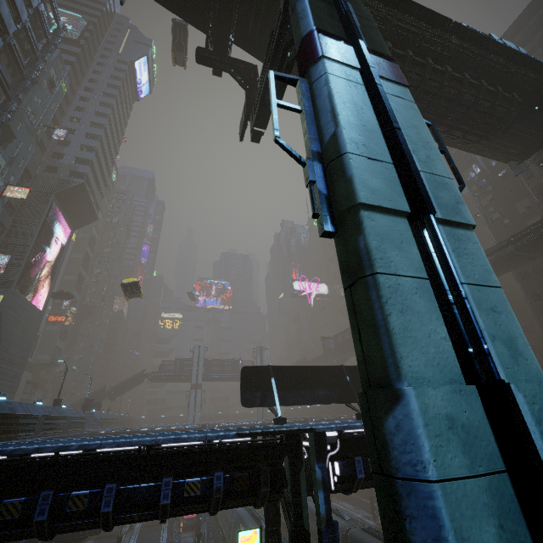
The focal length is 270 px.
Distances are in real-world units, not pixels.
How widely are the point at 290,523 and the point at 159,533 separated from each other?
132ft

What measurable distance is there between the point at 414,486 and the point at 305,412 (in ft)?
247

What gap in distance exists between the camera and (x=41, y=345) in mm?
55938

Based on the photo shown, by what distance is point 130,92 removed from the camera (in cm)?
6075

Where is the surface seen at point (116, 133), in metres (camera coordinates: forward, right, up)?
(55.06, -31.40, 27.96)

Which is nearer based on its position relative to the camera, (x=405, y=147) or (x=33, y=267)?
(x=405, y=147)

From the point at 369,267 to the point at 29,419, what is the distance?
24926 mm

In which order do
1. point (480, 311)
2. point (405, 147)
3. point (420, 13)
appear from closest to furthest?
1. point (480, 311)
2. point (405, 147)
3. point (420, 13)

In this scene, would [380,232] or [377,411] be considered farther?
[380,232]

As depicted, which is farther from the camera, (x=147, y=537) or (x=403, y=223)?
(x=147, y=537)

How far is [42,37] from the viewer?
3491cm

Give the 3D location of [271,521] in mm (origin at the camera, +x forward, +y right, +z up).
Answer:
(9359, -15, -8614)

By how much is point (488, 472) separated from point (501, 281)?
193 ft

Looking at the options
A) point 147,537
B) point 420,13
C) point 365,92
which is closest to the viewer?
point 365,92

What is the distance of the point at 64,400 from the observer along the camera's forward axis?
66438 millimetres

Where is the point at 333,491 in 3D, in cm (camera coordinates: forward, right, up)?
(886, 203, -718)

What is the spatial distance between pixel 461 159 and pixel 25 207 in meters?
65.6

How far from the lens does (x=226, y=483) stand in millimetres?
7578

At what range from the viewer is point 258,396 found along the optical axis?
14.1 metres

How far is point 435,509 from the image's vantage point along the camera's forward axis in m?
1.94

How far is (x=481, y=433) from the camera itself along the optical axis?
230cm

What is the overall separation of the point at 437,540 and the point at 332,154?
403 centimetres

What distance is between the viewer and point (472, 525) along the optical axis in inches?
76.3
